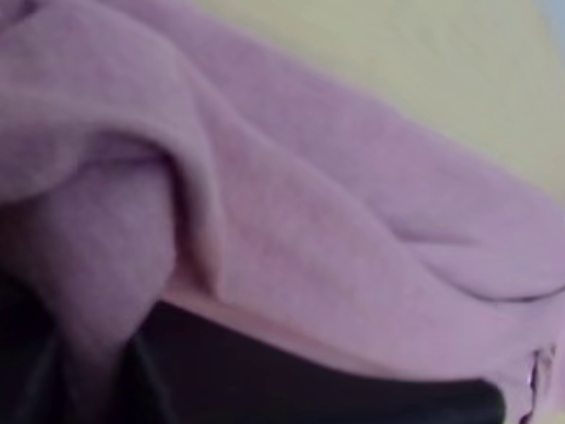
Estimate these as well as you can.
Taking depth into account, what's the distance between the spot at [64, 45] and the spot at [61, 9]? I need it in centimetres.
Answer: 0.7 cm.
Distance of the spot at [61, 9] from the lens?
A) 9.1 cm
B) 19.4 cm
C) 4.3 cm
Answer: A
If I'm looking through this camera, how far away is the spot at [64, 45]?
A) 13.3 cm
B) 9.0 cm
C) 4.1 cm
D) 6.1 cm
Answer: B
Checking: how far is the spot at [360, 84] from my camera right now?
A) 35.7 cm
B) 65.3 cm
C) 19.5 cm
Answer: C
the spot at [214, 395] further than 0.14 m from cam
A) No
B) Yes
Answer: A
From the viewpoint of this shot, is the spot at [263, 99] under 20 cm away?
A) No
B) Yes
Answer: B
